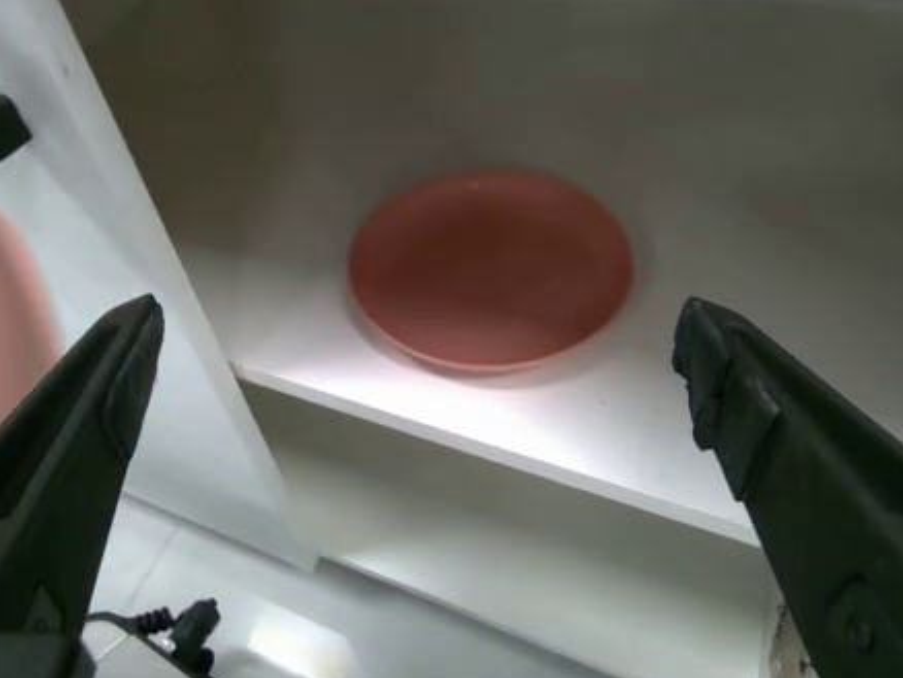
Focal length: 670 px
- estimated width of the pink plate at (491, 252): 15.0 centimetres
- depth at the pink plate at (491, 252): 37.8 centimetres
